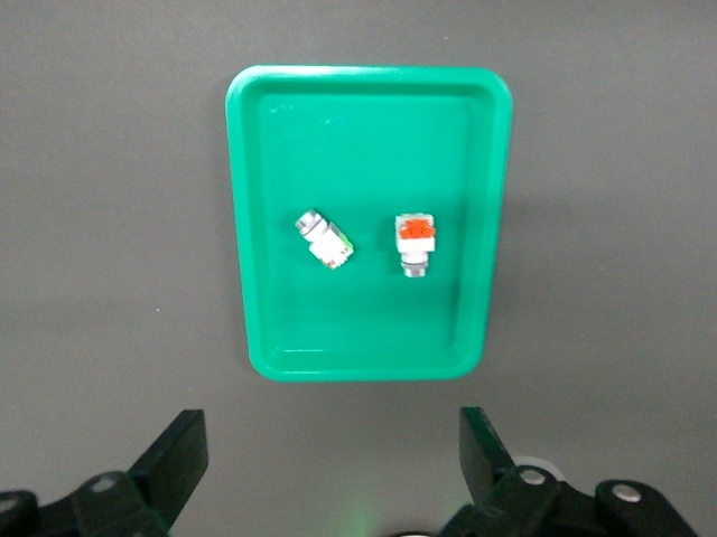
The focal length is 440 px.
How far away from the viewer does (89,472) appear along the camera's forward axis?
1.878 feet

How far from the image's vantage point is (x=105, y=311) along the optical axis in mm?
489

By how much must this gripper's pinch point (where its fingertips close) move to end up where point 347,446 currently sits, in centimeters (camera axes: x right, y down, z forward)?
(-0.8, 16.8, 40.9)

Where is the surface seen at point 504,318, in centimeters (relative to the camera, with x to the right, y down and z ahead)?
(16.9, 5.3, 51.4)

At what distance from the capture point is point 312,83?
399 mm

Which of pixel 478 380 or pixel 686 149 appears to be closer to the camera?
pixel 686 149

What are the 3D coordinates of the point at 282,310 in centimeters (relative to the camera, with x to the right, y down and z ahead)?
(-9.0, 4.2, 49.6)

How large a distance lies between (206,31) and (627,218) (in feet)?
1.55

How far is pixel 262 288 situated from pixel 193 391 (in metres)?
0.18

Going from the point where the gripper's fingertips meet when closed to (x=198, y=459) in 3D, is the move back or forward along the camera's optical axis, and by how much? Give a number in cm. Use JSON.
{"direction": "back", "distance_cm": 1.9}

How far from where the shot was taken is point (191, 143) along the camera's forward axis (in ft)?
1.40

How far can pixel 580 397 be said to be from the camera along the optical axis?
560 millimetres

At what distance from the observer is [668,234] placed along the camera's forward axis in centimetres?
48.4

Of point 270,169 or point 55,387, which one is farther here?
point 55,387

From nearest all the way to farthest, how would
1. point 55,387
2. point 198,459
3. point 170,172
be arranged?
point 198,459, point 170,172, point 55,387

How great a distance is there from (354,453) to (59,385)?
0.38m

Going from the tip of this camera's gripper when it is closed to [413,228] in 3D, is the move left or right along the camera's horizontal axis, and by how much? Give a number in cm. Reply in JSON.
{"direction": "right", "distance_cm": 6.3}

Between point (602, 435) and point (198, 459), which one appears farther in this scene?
point (602, 435)

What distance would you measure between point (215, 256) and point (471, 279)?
0.915ft

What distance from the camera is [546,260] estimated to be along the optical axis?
489 millimetres

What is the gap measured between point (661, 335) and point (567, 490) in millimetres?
531

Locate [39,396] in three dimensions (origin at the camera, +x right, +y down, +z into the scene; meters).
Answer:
(-0.394, 0.151, 0.526)

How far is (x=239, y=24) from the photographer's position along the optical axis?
0.39 meters

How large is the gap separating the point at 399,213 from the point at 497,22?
20.0 centimetres

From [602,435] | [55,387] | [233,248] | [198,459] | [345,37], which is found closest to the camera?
[198,459]

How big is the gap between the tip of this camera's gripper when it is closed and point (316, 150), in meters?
0.33

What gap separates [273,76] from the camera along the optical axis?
0.39 meters
